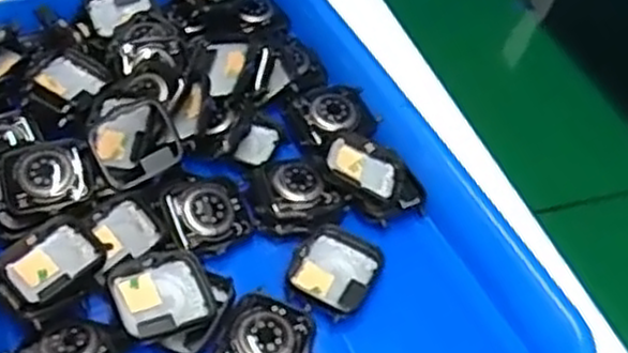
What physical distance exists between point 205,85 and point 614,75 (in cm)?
66.8

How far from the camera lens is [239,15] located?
473 millimetres

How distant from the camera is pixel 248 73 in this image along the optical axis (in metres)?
0.42

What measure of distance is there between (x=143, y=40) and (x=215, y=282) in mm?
150

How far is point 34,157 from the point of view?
1.208 feet

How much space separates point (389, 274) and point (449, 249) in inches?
1.23

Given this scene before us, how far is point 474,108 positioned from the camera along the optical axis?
100.1cm

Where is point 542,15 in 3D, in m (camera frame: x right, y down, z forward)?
(0.271, -0.194, 0.972)

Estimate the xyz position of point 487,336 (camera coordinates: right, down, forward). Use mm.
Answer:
(75, 70, 365)

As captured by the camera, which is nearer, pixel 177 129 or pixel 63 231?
pixel 63 231

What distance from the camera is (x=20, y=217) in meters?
0.36

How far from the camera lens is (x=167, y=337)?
33.7cm

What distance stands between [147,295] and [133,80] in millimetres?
122

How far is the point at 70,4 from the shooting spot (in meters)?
0.46

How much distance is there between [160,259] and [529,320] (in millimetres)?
165

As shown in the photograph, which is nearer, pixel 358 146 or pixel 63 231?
pixel 63 231

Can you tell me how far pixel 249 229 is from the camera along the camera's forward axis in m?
0.38

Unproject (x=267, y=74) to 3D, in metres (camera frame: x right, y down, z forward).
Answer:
(-0.027, -0.057, 0.438)

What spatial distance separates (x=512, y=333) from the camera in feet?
1.19

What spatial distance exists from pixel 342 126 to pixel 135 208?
117 millimetres
